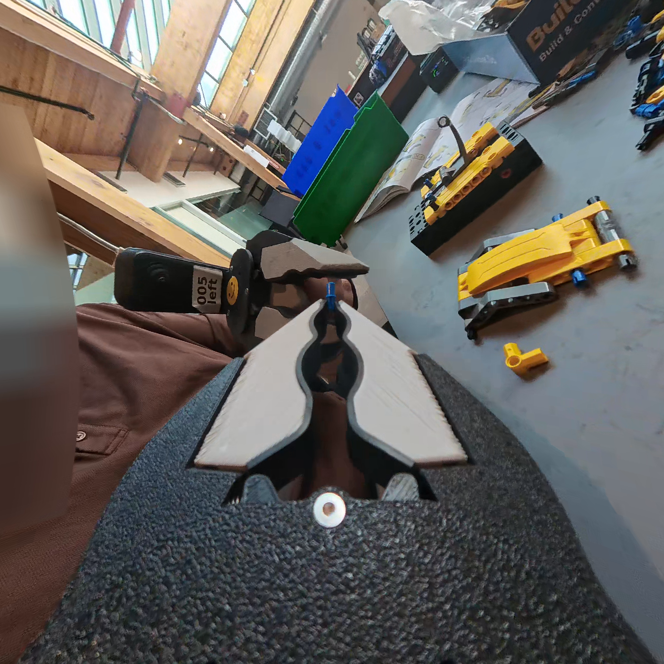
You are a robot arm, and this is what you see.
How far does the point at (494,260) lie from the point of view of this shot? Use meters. 0.165 meters.
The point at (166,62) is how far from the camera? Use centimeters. 383.3 centimeters.
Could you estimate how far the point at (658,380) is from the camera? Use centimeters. 9.9 centimeters.
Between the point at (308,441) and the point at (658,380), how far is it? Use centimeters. 12.5 centimeters.
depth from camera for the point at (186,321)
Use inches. 15.8 inches.
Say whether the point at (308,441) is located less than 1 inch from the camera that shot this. No.
